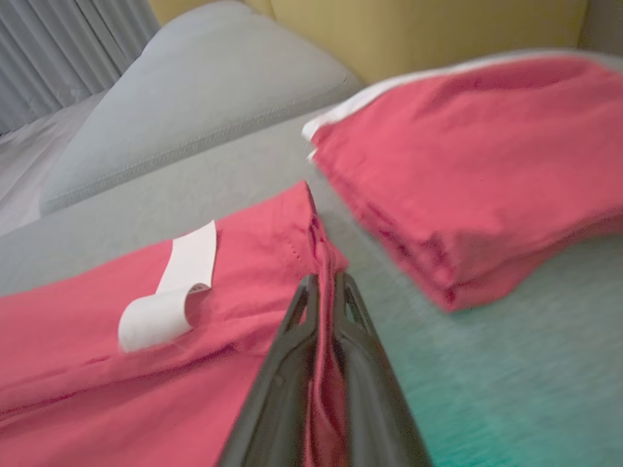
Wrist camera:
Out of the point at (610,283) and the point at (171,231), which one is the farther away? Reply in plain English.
The point at (171,231), by depth.
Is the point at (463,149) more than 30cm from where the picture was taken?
nope
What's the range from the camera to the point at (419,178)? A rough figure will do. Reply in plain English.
15cm from the camera.
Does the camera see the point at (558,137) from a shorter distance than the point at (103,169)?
yep
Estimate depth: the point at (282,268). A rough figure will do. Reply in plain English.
Maybe 13cm.
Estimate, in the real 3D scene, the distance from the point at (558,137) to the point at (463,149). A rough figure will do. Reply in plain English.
Close to 4cm.
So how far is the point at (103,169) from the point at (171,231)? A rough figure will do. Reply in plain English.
Around 35cm.
